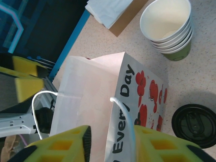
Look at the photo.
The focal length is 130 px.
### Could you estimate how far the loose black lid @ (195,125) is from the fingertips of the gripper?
It's 277 millimeters.

